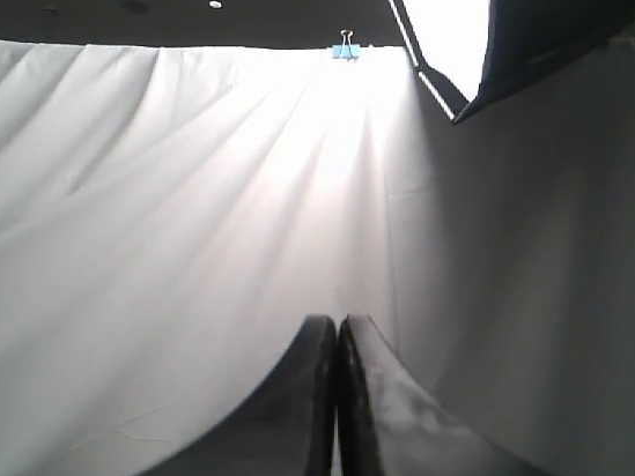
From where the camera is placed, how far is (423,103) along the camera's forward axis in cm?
102.1

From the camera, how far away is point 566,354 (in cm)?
95.8

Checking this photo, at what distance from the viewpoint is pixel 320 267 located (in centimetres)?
102.3

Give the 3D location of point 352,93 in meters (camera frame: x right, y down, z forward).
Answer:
(0.064, -0.266, 1.037)

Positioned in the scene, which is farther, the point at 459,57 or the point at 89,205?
the point at 89,205

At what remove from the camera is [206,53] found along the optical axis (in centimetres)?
105.4

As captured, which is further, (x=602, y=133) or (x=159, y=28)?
(x=159, y=28)

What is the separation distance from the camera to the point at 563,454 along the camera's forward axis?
956mm

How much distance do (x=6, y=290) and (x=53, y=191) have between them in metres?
0.197

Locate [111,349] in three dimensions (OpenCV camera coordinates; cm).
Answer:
(-36.5, 19.8, 102.9)

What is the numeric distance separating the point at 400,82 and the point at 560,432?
66.2 cm

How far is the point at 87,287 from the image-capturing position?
1040 millimetres

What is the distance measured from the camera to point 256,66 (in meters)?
1.047

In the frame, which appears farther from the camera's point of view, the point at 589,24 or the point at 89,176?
the point at 89,176

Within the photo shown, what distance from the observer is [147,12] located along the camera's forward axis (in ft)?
9.848

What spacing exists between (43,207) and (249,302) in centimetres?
41.3

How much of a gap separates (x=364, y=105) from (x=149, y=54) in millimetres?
410
